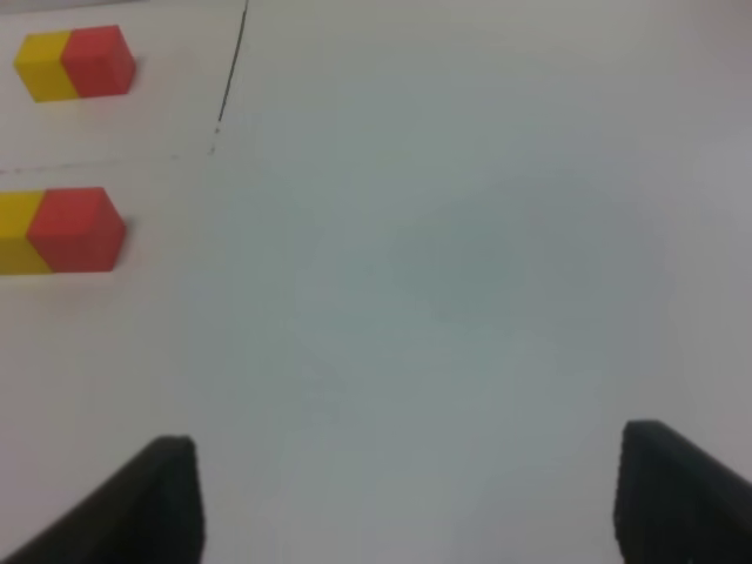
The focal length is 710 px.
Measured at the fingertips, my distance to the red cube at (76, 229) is 0.383 m.
